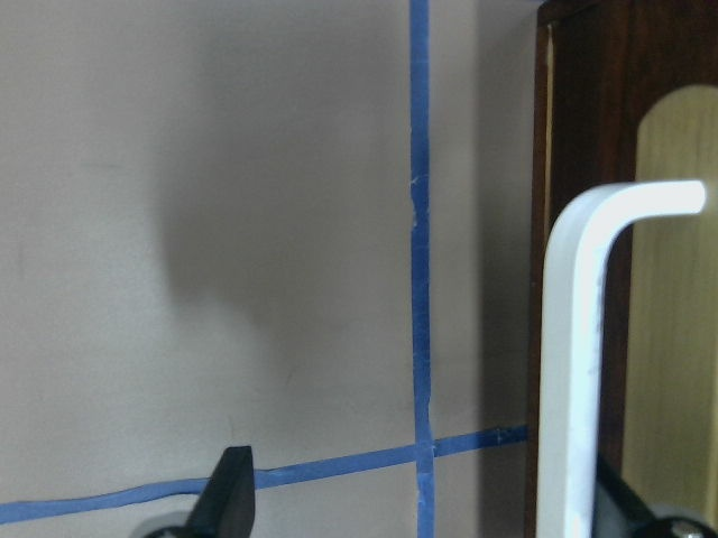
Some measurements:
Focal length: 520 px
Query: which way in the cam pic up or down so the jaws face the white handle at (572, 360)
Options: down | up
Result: up
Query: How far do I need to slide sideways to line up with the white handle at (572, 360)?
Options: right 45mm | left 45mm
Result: right 45mm
